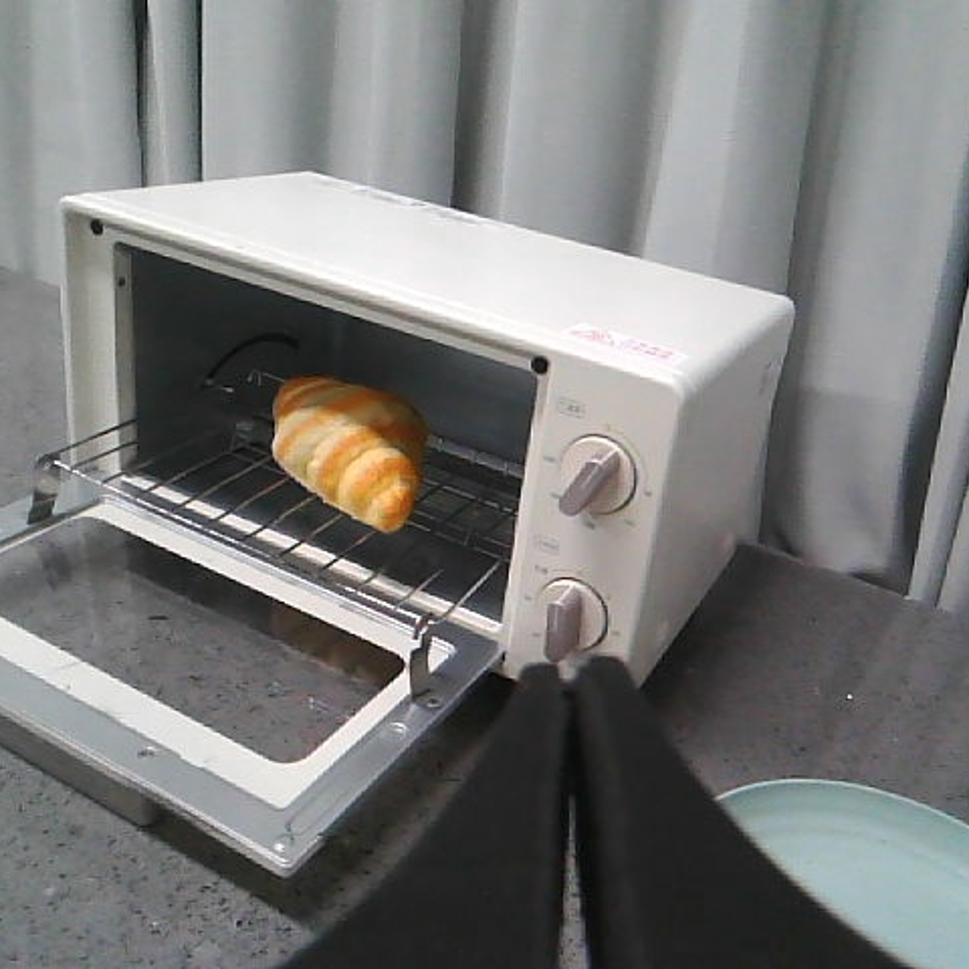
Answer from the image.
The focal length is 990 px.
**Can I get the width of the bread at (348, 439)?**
3.4 in

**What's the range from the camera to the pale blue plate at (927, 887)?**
17.8 in

